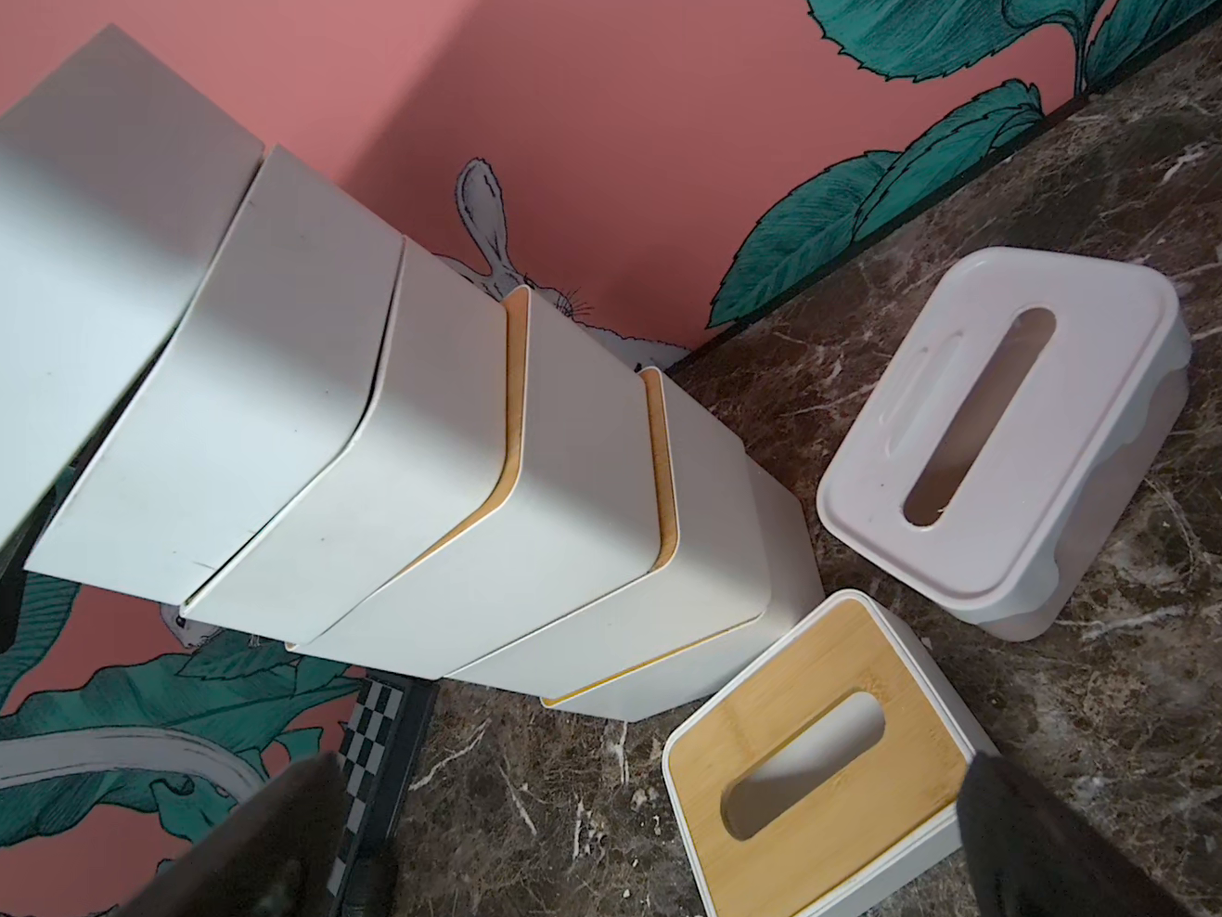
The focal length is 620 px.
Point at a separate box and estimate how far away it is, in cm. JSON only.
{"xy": [240, 417], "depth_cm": 20.8}
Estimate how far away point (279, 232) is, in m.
0.229
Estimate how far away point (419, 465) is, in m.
0.243
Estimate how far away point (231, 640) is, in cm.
80.6
